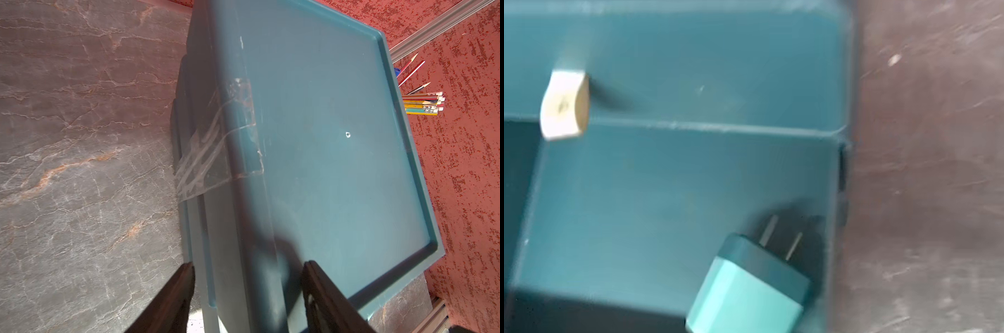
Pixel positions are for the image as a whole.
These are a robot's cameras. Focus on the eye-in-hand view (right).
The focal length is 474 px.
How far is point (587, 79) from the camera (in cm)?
16.2
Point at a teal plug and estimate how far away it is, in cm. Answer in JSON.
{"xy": [748, 305], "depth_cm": 21.1}
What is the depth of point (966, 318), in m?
0.278
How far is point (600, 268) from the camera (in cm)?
27.6
